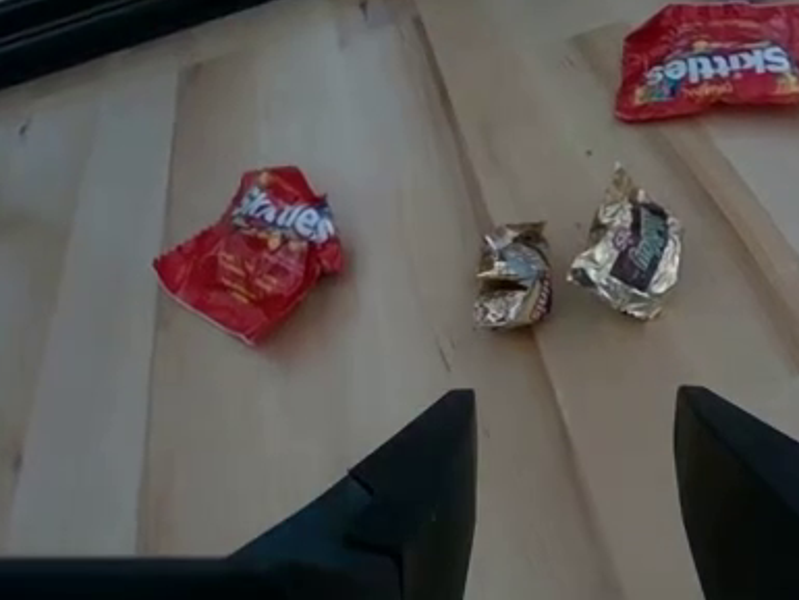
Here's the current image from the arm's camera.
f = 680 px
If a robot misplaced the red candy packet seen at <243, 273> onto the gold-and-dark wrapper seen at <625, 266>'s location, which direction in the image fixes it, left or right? left
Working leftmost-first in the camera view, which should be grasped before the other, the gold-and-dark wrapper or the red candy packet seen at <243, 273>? the red candy packet
